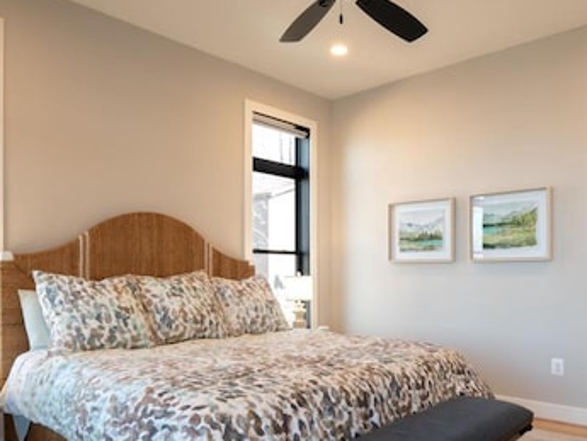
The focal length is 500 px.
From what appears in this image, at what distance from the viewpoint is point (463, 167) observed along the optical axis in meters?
4.18

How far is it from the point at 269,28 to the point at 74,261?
2.13 m

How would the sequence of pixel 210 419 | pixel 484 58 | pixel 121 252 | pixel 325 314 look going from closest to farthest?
pixel 210 419
pixel 121 252
pixel 484 58
pixel 325 314

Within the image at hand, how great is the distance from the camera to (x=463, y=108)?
4219 mm

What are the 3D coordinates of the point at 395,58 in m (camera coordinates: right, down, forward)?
(0.86, -1.31, 4.23)

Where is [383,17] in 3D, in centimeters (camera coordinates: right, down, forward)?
(49, -106, 276)

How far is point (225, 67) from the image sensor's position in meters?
4.39

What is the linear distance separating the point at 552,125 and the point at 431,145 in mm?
1001

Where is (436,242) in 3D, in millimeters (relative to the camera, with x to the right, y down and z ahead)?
(1253, 204, 4255)

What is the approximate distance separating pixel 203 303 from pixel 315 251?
1.84 meters

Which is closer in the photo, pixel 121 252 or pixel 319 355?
pixel 319 355

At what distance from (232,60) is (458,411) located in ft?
11.2

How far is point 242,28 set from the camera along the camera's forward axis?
12.5ft

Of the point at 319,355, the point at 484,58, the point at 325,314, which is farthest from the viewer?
the point at 325,314

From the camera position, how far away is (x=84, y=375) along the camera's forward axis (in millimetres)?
2172

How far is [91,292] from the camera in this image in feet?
9.59

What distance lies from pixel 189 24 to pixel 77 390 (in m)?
2.72

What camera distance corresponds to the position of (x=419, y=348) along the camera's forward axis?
2.65m

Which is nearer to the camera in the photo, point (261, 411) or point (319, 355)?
point (261, 411)

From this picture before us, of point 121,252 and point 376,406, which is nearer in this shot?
point 376,406

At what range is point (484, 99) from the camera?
4.10m

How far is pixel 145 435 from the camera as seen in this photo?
1633 mm

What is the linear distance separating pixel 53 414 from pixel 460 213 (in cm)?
331
